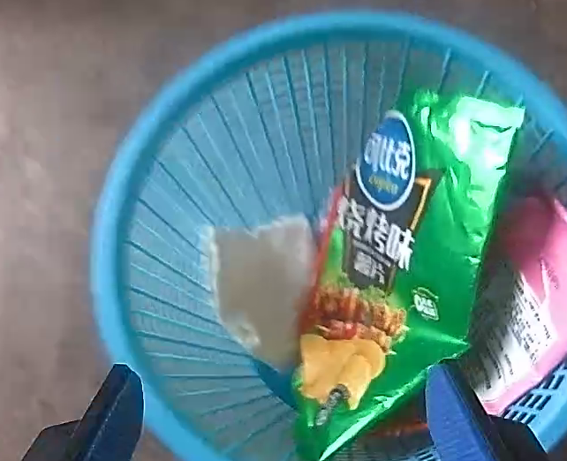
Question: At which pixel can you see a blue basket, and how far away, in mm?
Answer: 132,200, 280 mm

